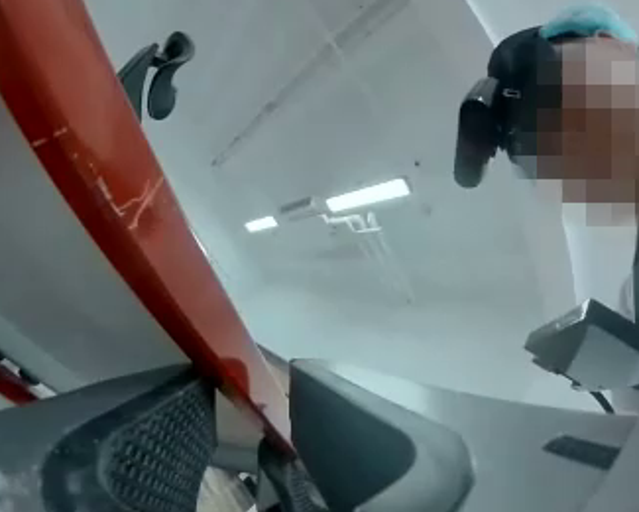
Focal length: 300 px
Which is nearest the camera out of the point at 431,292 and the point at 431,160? the point at 431,160
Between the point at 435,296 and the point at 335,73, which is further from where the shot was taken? the point at 435,296
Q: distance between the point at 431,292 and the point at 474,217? 3.7 feet
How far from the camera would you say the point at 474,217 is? 9.7 feet
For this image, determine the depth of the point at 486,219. 9.4 feet
